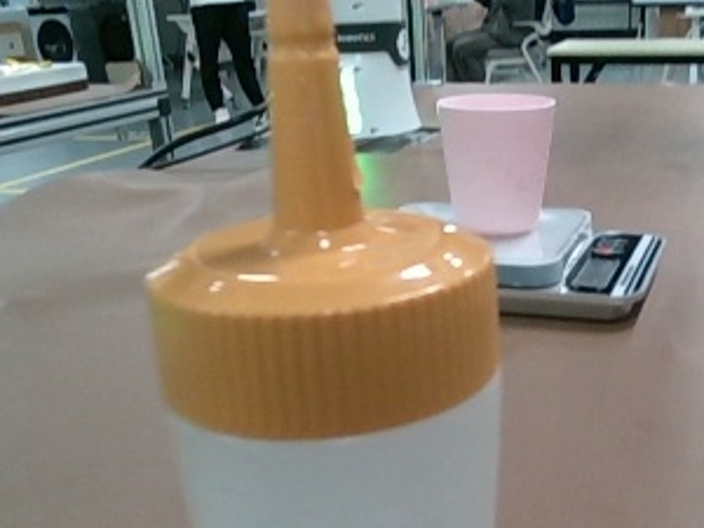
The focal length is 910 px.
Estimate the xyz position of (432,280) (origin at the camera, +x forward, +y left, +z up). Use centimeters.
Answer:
(12.3, -1.1, -0.2)

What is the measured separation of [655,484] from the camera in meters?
0.353

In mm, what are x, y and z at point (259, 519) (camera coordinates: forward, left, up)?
(128, 13, -36)

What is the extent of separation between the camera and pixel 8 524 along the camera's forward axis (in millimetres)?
377

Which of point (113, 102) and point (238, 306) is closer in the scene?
point (238, 306)

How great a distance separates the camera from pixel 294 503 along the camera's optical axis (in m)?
0.125

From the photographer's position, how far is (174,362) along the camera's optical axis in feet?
0.421

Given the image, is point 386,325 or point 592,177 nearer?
point 386,325

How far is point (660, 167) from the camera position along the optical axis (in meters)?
0.944

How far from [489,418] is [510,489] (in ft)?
0.788

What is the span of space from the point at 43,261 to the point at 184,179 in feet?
0.977

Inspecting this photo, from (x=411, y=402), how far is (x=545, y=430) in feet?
0.994

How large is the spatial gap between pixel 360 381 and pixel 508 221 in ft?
1.606

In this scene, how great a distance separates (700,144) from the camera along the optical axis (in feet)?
3.487

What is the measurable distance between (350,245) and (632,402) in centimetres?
33.3

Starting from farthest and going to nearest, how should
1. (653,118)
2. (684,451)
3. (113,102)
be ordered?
(113,102)
(653,118)
(684,451)

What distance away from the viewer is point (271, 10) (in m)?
0.133

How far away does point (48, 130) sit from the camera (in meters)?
1.906

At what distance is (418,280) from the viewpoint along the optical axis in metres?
0.123

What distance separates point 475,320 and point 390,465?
0.93 inches

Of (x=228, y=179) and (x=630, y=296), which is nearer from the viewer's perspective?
(x=630, y=296)

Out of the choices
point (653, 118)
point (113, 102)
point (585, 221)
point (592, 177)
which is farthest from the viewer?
point (113, 102)

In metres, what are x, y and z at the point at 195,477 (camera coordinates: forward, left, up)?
(0.133, 0.022, -0.031)
